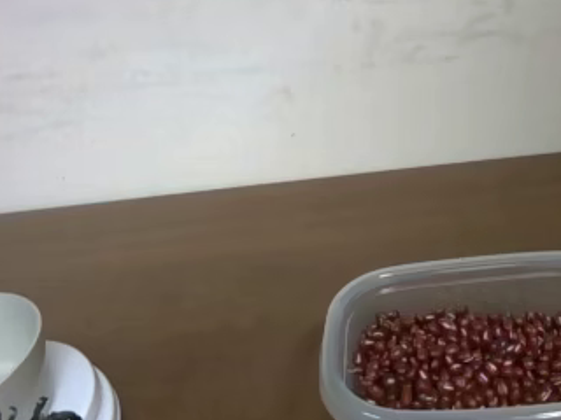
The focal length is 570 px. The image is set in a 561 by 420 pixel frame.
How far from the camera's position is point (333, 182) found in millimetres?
616

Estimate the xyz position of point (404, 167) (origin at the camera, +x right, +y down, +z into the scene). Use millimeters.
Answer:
(137, -47, 616)

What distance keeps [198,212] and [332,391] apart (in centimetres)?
38.9

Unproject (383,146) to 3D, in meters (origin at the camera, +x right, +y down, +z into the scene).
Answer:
(0.112, -0.069, 0.609)

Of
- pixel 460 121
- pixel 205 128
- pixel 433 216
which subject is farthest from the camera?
pixel 205 128

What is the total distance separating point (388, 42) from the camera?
56.2 centimetres

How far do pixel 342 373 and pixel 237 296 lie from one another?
209 millimetres

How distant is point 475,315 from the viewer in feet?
0.971

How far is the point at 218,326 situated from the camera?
1.388ft

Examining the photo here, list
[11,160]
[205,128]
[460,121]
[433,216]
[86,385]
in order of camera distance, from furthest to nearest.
1. [11,160]
2. [205,128]
3. [460,121]
4. [433,216]
5. [86,385]

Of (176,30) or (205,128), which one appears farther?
(205,128)

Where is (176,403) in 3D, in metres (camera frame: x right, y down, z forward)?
(-0.063, 0.120, 0.359)

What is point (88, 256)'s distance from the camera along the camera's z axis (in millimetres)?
567

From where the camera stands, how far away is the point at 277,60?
1.920 ft

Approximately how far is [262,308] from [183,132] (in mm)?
268

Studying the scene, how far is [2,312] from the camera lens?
0.343 metres

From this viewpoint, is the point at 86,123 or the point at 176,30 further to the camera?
the point at 86,123

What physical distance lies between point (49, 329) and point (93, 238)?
151 millimetres

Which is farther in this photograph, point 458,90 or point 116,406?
point 458,90

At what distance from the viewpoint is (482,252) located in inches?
17.38

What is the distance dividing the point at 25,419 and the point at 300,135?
398mm

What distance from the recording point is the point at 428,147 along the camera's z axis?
60.3cm

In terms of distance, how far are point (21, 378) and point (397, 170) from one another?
0.432 m
